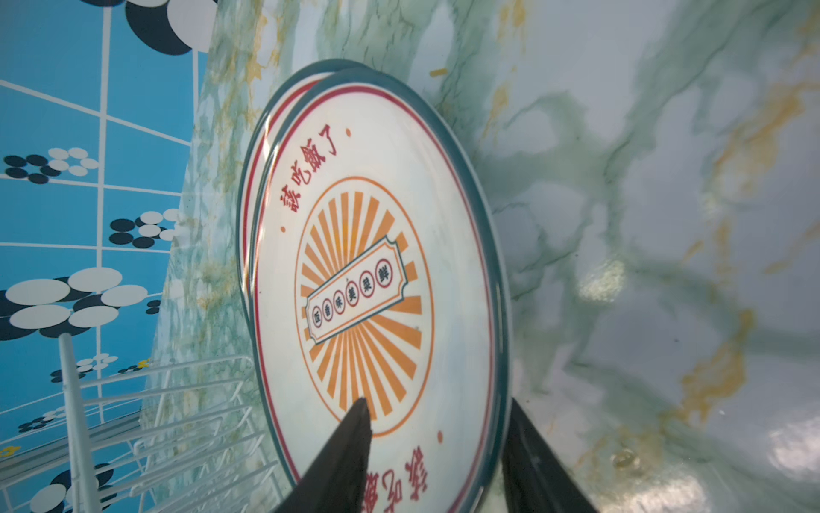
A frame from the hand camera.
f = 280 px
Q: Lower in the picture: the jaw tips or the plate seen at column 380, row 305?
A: The jaw tips.
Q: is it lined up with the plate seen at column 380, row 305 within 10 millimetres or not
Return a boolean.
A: false
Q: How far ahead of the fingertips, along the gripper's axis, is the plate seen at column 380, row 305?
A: 54 millimetres.
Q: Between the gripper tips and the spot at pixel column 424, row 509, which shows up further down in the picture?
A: The spot at pixel column 424, row 509.
